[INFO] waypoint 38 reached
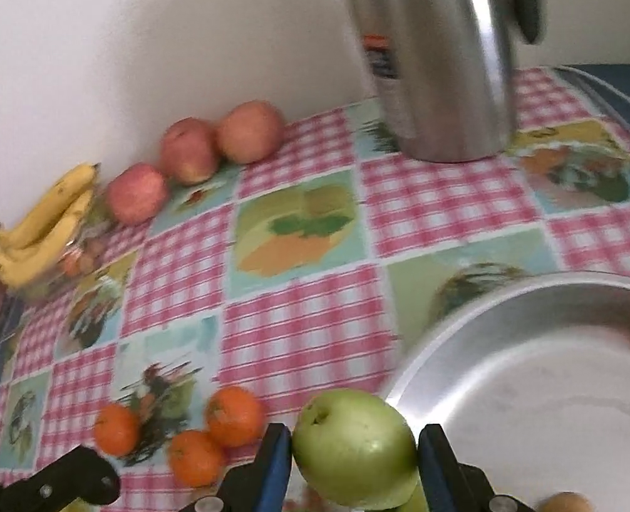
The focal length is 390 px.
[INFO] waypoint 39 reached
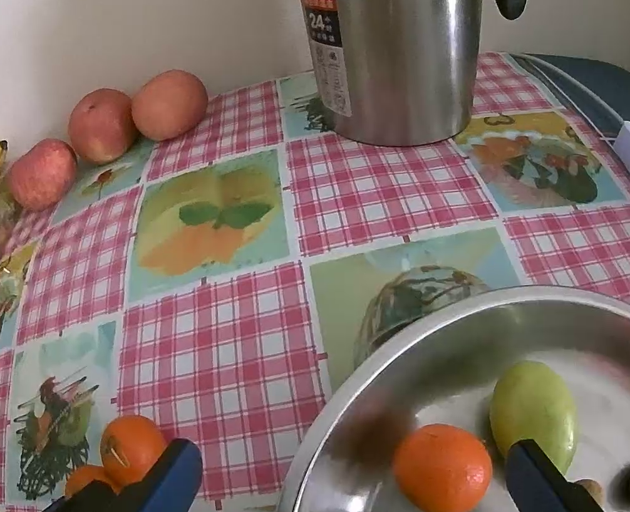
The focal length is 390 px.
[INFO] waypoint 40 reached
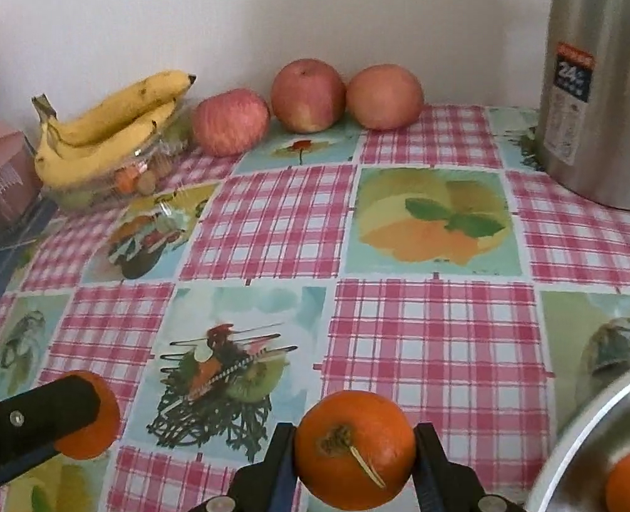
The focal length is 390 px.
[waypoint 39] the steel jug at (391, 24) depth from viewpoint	8.2 inches.
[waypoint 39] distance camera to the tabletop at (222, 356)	7.8 inches.
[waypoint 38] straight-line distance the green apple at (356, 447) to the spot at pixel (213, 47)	17.0 inches.
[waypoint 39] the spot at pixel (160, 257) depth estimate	9.8 inches.
